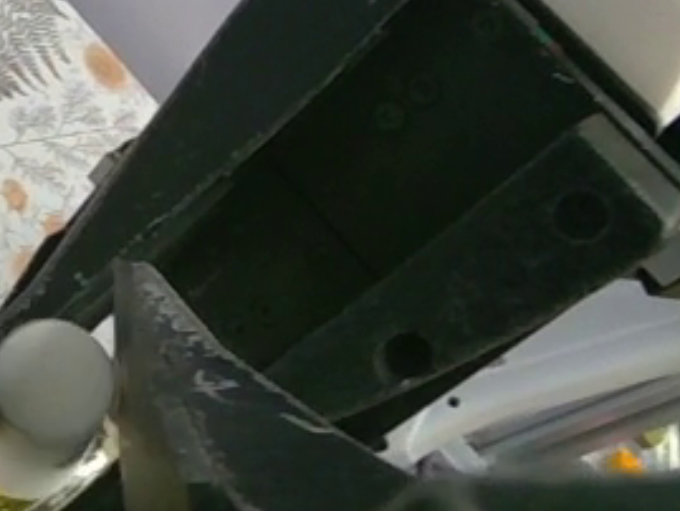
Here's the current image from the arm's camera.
How far is the spot at pixel (x=463, y=304) to the spot at pixel (x=388, y=327) (inches)? Digits only. 0.5
Figure out whether the spot at pixel (x=109, y=332) or the spot at pixel (x=11, y=421) is nearer the camera. spot at pixel (x=11, y=421)
Is the spot at pixel (x=238, y=320) or is the spot at pixel (x=388, y=327) the farther one from the camera? spot at pixel (x=238, y=320)
How far from the camera would you say the spot at pixel (x=463, y=304) is (inches)? Digits only. 6.9
Which has more distance from the camera: the spot at pixel (x=72, y=196) or the spot at pixel (x=587, y=170)? spot at pixel (x=72, y=196)
